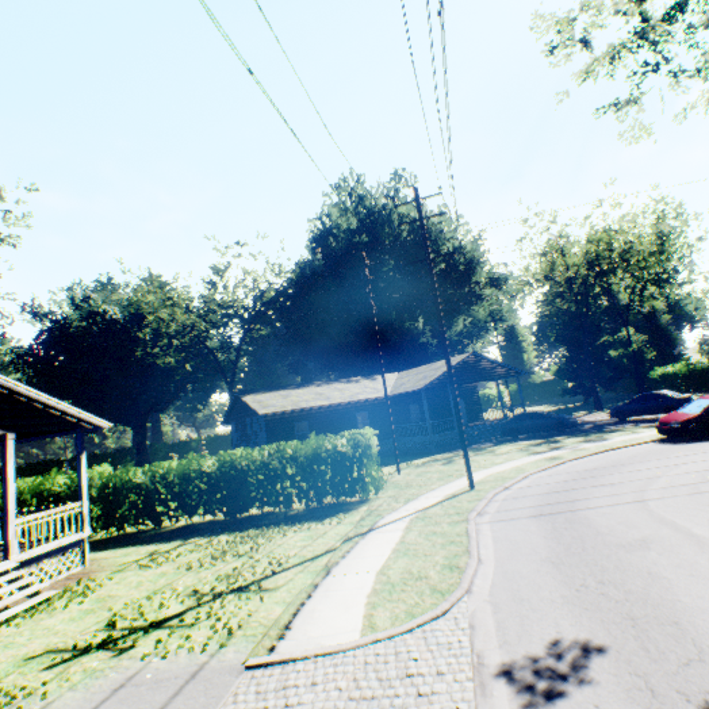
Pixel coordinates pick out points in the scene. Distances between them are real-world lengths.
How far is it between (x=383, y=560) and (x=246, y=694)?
442cm

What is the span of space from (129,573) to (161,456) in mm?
69075

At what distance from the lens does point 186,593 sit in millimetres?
10566

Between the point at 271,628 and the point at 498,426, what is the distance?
27.9 metres

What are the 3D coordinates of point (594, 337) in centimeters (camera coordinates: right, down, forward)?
(3072, -222, 5333)

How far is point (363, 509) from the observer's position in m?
16.0

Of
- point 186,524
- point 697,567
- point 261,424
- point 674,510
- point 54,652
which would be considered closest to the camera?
point 697,567

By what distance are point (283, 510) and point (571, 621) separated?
1396 centimetres

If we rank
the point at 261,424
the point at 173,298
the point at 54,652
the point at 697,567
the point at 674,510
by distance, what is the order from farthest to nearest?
1. the point at 173,298
2. the point at 261,424
3. the point at 674,510
4. the point at 54,652
5. the point at 697,567

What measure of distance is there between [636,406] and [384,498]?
20737mm

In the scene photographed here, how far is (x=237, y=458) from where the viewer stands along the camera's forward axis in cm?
1839

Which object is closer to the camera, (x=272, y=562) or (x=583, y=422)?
(x=272, y=562)

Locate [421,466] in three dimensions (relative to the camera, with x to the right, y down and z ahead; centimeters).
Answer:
(372, 603, 2365)

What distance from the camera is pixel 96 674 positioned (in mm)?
7476

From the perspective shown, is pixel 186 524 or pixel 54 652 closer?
pixel 54 652

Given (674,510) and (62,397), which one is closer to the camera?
(674,510)

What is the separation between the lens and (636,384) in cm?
5408

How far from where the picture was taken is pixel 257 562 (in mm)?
11840

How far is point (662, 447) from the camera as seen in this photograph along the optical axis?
1760cm

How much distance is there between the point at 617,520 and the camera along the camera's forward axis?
995 cm

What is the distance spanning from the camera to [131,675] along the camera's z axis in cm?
720

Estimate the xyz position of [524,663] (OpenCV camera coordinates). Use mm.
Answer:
(2150, 3872, 5471)

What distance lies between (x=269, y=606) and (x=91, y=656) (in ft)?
10.1
